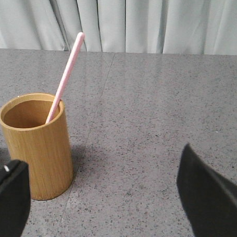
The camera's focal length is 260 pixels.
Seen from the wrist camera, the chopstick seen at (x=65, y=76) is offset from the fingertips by 4.3cm left.
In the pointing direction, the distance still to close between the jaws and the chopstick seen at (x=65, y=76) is 21.5cm.
